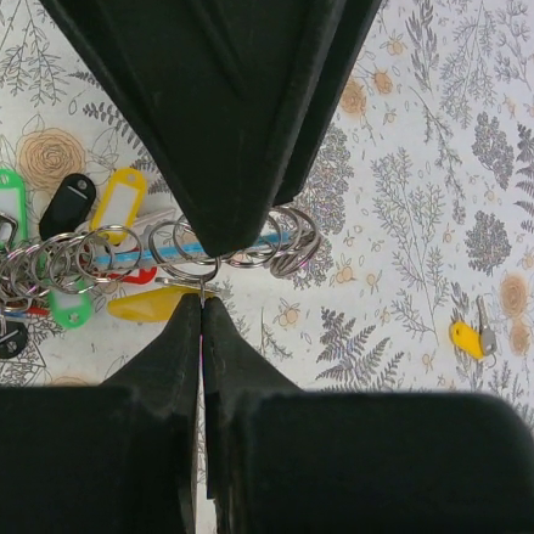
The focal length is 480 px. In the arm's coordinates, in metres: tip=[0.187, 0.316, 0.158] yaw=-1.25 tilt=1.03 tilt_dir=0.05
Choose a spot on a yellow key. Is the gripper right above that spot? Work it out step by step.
Yellow key: pixel (464, 336)
Going straight down, the gripper lands at: (104, 300)
Offset right in the picture ≈ 0.307 m
Offset up in the picture ≈ -0.034 m
Picture right, in the arm's axes = (cos(yaw), sin(yaw)) = (cos(-1.25), sin(-1.25)) = (0.315, -0.949)
Picture up, in the arm's axes = (-sin(yaw), cos(yaw)) = (0.949, 0.315)
Move = offset right × picture right + offset up × picture up = 0.307 × (0.315, -0.949) + (-0.034) × (0.949, 0.315) = (0.064, -0.302) m
Target = tip + move = (0.187, 0.316) + (0.064, -0.302) = (0.251, 0.014) m
Length of the move = √(0.064² + (-0.302)²) = 0.309 m
Lined up (within 0.02 m)? 0.309 ≥ 0.02, so no
